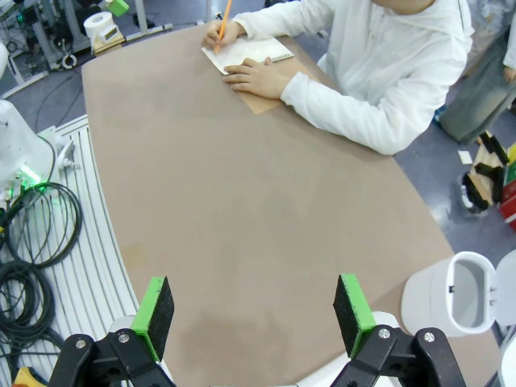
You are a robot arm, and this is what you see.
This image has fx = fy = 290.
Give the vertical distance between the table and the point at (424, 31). 0.242 m.
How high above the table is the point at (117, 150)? 0.000 m.
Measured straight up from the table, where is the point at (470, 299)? 0.070 m.
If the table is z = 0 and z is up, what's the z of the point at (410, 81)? 0.143 m.
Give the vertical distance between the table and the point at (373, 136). 0.052 m.
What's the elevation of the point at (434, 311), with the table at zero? 0.103 m.
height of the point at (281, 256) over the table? 0.000 m.
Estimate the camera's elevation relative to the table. 0.485 m.
